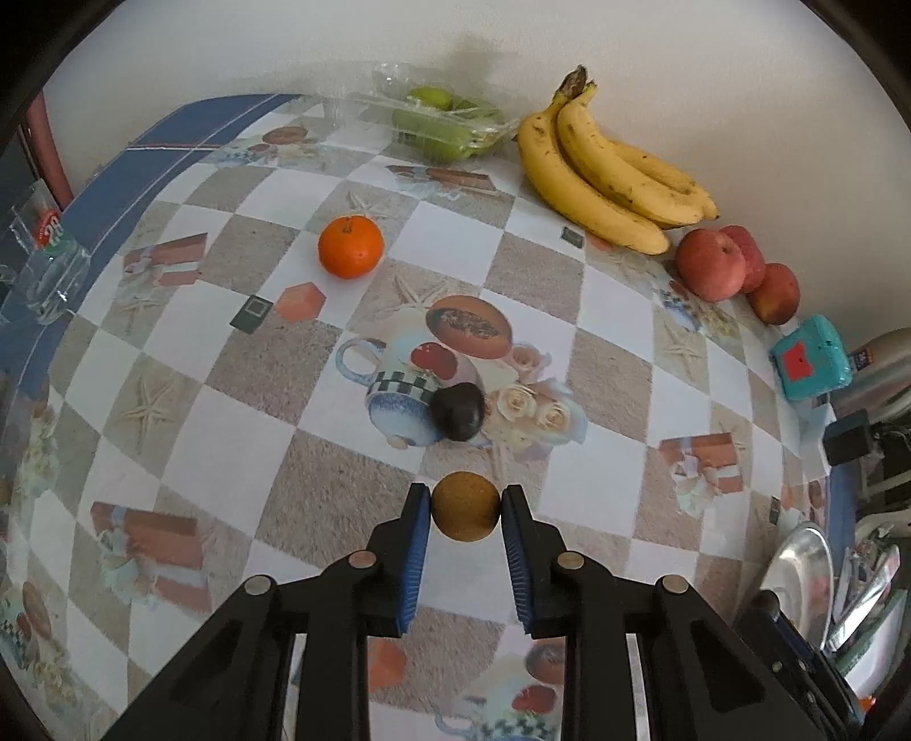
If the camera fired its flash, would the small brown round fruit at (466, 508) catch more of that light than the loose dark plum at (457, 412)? Yes
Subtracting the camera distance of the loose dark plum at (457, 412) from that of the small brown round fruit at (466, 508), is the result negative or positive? Negative
